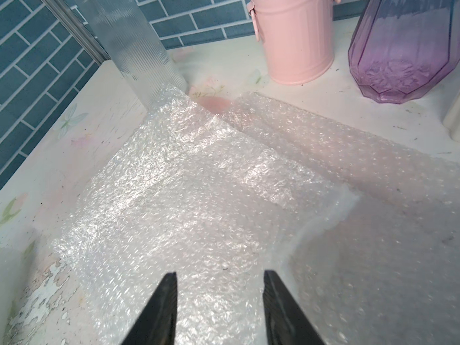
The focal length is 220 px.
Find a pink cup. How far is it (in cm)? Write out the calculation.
Position in the image: (291, 16)
Edge pixels: (252, 23), (332, 19)
Apparent size = sqrt((332 - 252)^2 + (23 - 19)^2) = 80 px
True size ≈ 9.1 cm
Depth = focal length * true size / apparent size = 220 * 9.1 / 80 = 25.0 cm
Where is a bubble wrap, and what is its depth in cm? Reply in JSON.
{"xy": [198, 204], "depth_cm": 26.7}
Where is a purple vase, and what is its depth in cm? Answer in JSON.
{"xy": [409, 42], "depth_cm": 19.6}
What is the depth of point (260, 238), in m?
0.220
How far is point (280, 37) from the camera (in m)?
0.268
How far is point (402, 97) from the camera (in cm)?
23.2
